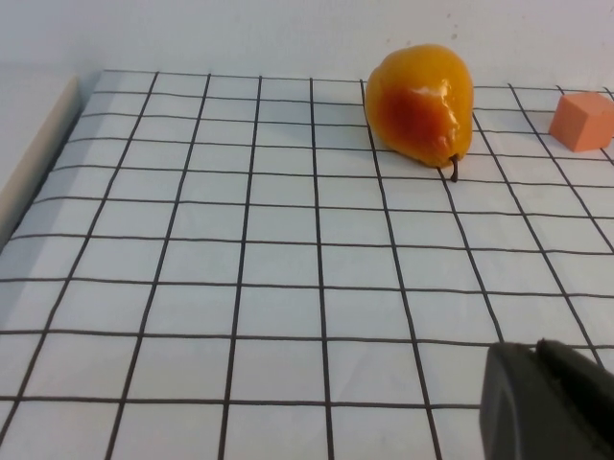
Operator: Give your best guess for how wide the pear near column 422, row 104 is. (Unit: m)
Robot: I'd estimate 0.086 m.
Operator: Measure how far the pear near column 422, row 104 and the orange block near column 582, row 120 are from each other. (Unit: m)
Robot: About 0.152 m apart.
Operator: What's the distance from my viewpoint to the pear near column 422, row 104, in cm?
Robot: Approximately 42.7 cm.
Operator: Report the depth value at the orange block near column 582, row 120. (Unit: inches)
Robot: Approximately 19.0 in.
